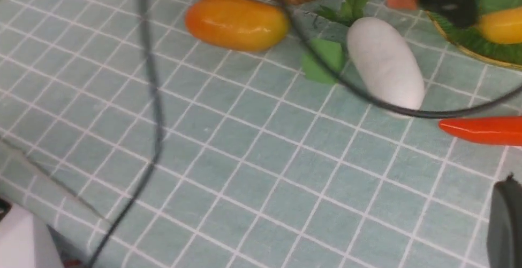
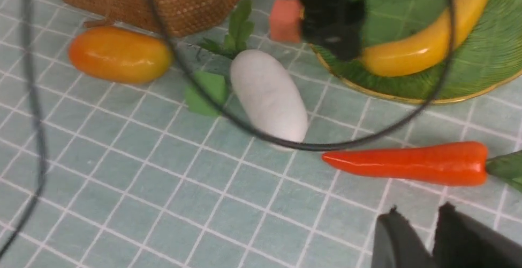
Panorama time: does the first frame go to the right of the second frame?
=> no
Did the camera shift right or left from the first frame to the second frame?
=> right
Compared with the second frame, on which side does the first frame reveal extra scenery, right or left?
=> left
